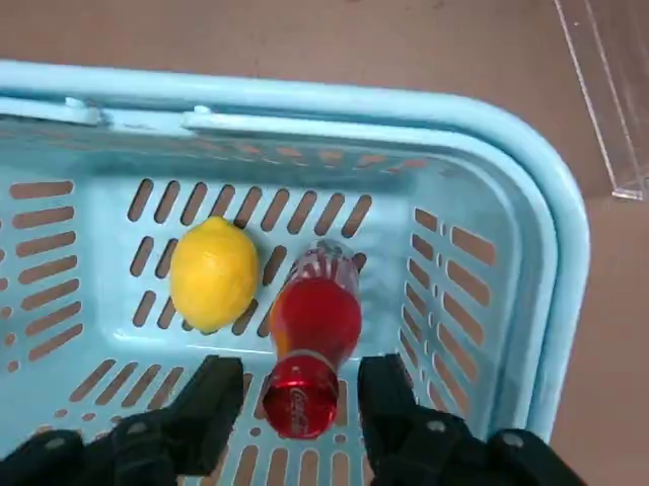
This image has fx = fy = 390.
Range to the spot at pixel (100, 116)?
=> 13.9 cm
Range to the spot at pixel (311, 174)?
=> 30.5 cm
Range to the spot at pixel (200, 180)?
=> 31.1 cm
Range to the spot at pixel (120, 374)?
=> 31.0 cm
Range to the spot at pixel (544, 327)?
=> 14.4 cm
